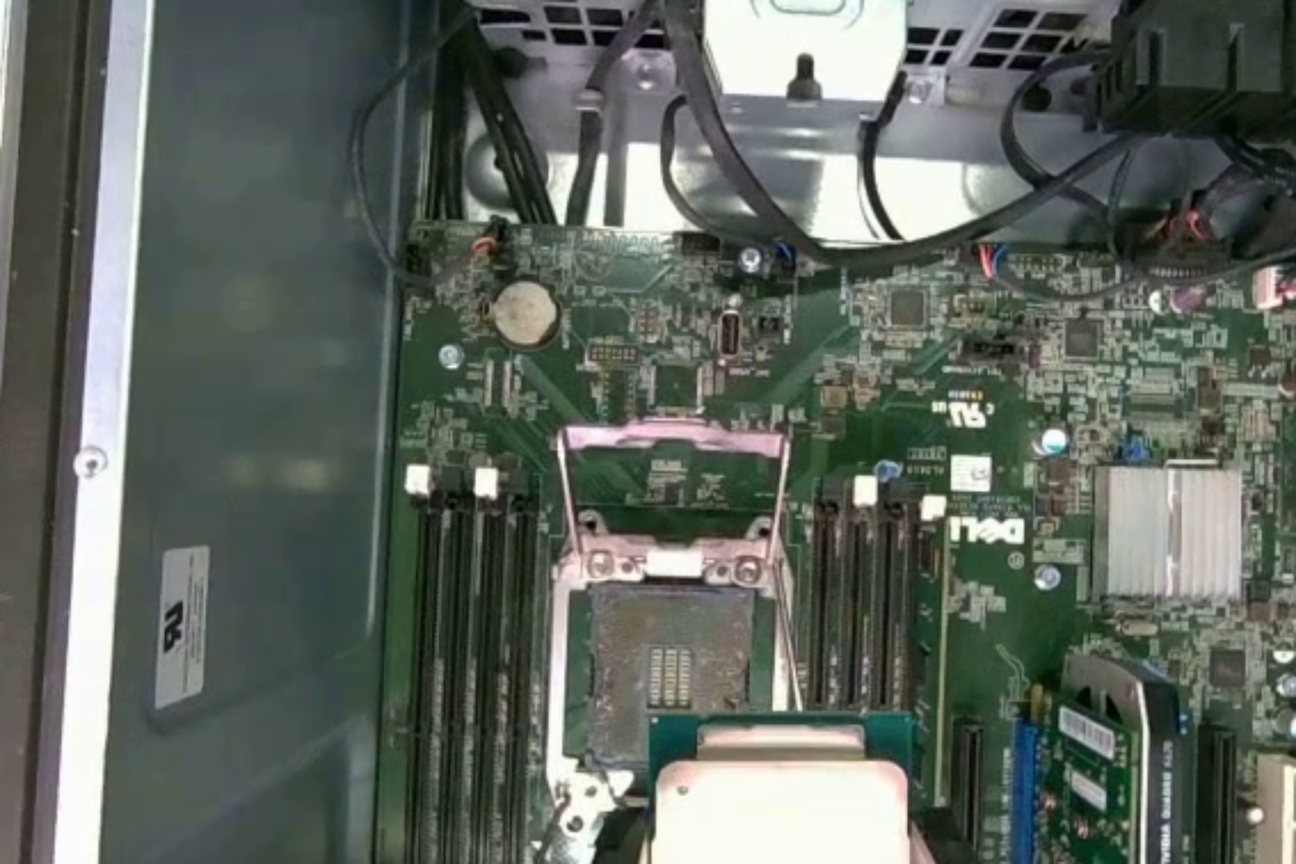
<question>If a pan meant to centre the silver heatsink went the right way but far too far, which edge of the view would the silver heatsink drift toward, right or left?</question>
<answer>left</answer>
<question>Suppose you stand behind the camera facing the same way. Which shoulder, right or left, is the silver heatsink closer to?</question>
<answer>right</answer>
